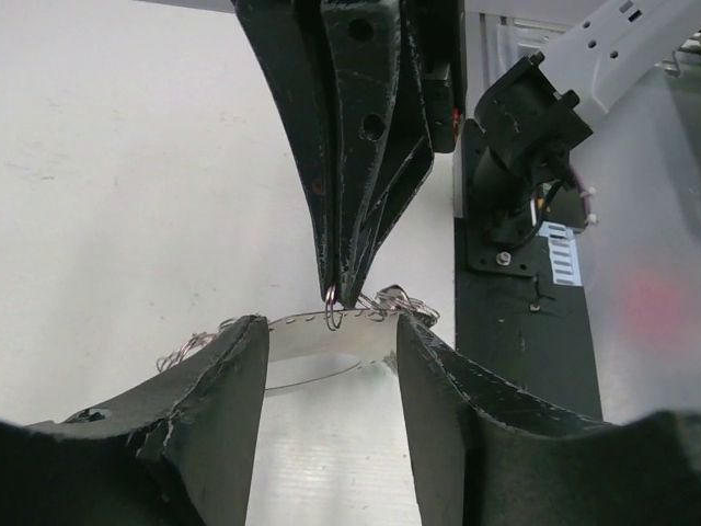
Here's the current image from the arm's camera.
(1) From this vantage point, how far off is the spot at column 612, row 387? Report lengths in inches.
Solution: 16.6 inches
(2) From this vantage point, how far off is the spot at column 668, row 250? Report lengths in inches.
Solution: 19.6 inches
(3) From this vantage point, how far off is the spot at column 302, row 298? Report lengths in inches.
Solution: 17.1 inches
(4) From this vantage point, how far off is the spot at column 491, row 250? Report lengths in inches.
Solution: 18.6 inches
(5) From this vantage point, how far off is the spot at column 169, row 207? Report lengths in inches.
Solution: 18.4 inches
